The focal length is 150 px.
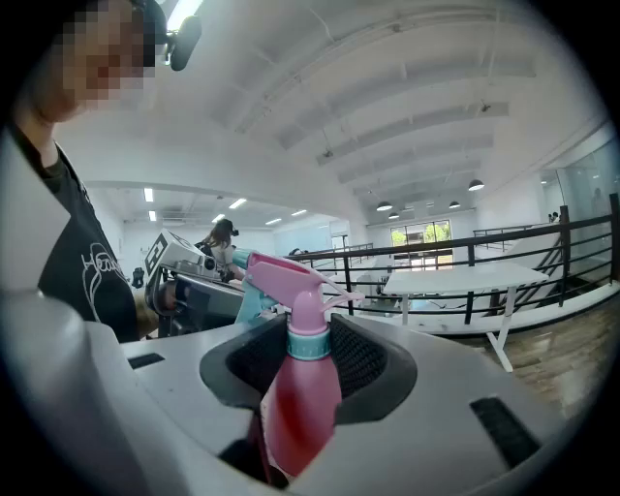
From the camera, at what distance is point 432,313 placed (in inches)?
51.88

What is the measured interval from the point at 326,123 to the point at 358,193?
185.83 inches

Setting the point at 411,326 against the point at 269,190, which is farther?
the point at 269,190

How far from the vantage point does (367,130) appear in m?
3.082

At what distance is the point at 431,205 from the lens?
620.2 centimetres

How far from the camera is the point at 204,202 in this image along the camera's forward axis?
209.43 inches

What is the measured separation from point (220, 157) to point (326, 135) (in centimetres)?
262.2

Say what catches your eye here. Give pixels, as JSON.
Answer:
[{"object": "bottle", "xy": [299, 392]}]

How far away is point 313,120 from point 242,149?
1577mm

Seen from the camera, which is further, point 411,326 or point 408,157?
point 408,157

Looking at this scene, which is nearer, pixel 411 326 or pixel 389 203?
pixel 411 326

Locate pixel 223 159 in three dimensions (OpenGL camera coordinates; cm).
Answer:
(-156.3, 154.0, -216.3)

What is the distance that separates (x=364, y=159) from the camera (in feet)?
14.548

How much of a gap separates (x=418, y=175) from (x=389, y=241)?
4.088 m

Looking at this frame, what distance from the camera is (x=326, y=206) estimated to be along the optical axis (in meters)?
4.918

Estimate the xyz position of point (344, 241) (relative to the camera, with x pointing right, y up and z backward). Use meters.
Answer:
(1.691, 0.192, -7.255)

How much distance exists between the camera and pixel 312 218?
7530mm

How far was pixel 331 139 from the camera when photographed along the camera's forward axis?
3.437 meters
